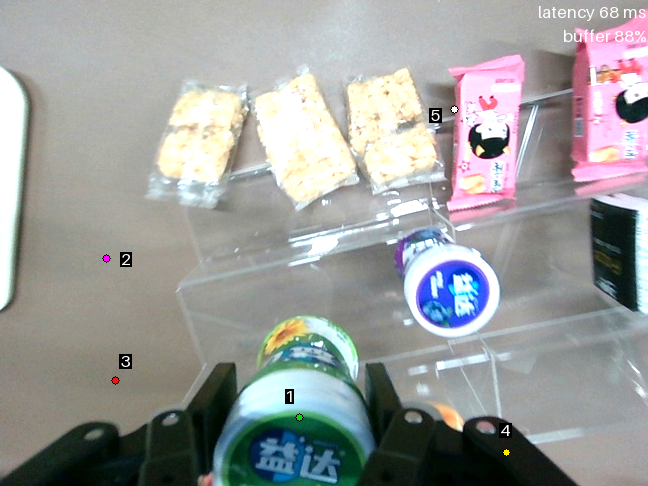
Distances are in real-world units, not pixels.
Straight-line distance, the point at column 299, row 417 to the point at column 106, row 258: 380 mm.
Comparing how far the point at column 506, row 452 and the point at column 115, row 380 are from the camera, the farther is the point at column 115, row 380.
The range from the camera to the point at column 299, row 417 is 116 mm.
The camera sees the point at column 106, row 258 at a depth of 417 mm.
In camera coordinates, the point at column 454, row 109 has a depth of 374 mm.
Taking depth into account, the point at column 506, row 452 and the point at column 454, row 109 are 345 mm apart.
